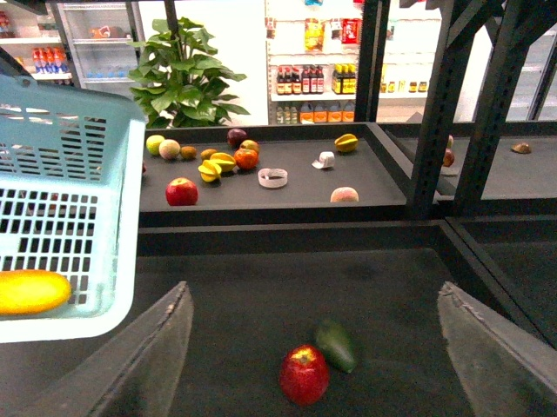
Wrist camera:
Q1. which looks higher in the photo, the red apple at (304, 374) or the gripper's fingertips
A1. The gripper's fingertips

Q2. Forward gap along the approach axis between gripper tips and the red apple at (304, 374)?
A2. Approximately 23.6 centimeters

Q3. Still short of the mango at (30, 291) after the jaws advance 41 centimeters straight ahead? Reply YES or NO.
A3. NO

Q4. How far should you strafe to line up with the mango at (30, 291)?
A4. Left: 30.9 centimeters

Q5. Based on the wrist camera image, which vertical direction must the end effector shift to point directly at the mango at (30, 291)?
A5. Down

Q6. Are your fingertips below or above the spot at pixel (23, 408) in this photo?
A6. Above

